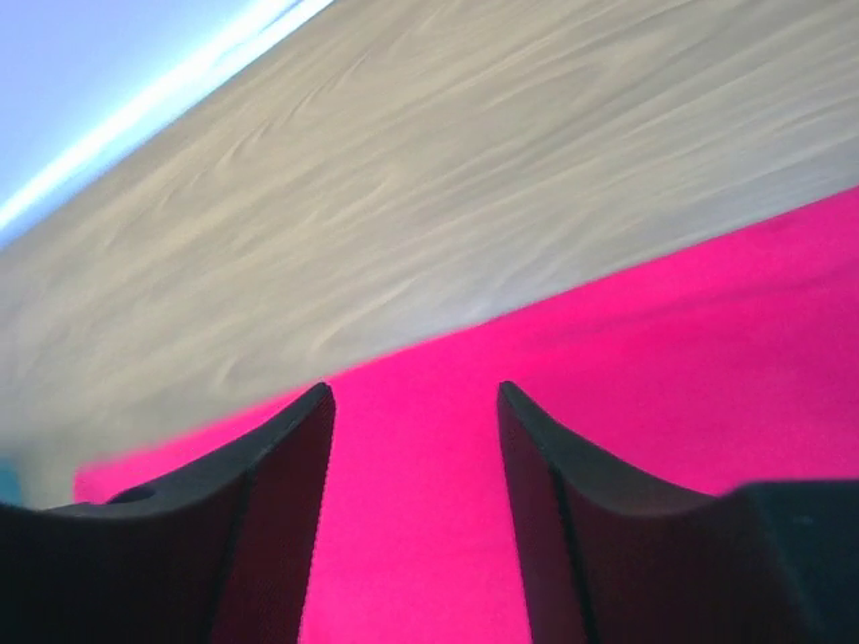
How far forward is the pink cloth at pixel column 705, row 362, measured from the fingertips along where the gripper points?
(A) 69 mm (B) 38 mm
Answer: (A) 69 mm
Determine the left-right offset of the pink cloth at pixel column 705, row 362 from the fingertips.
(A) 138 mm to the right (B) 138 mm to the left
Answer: (A) 138 mm to the right
